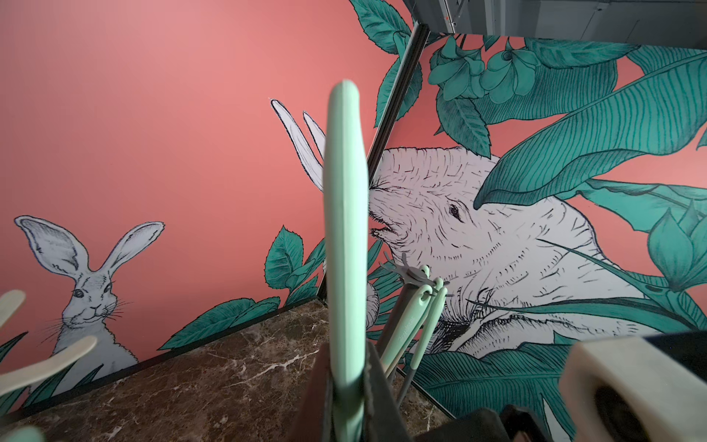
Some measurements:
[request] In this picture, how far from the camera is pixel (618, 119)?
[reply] approx. 55.5 centimeters
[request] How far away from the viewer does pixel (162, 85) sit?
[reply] approx. 37.8 centimeters
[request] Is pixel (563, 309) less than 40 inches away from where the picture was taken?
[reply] yes
